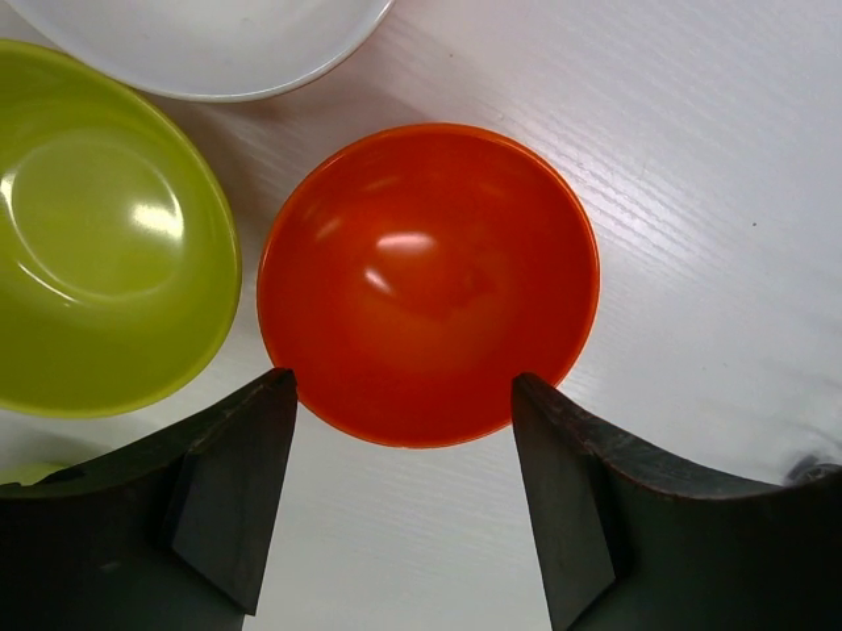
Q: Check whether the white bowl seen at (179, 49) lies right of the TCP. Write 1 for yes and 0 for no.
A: 0
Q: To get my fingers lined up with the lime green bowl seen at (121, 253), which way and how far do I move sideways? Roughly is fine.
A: 0.11 m left.
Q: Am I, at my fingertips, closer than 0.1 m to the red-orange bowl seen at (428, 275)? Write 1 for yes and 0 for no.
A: 1
